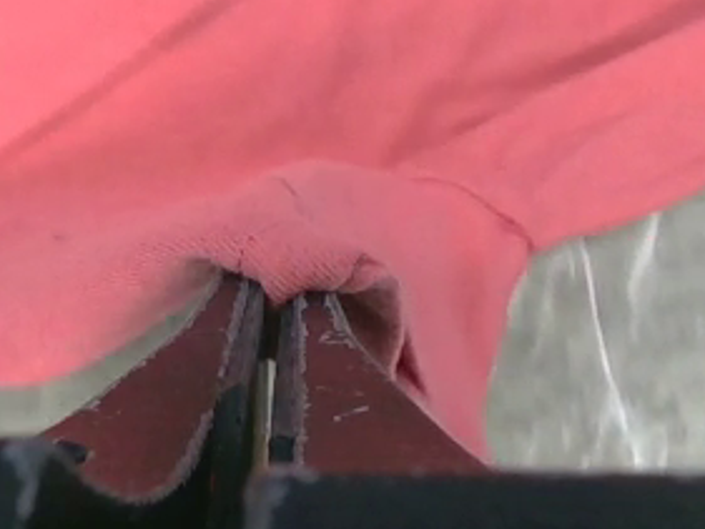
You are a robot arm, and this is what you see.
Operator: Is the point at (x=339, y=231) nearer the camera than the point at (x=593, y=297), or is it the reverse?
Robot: the point at (x=339, y=231)
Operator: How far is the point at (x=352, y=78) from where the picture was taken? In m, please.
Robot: about 0.366m
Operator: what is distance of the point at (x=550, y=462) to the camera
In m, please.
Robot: about 0.403m
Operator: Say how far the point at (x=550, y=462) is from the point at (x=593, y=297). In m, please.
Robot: about 0.068m
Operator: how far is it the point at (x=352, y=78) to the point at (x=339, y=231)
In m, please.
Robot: about 0.236m
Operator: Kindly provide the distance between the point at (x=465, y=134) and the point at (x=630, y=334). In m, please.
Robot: about 0.110m
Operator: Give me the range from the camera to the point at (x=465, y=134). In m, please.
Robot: about 0.377m
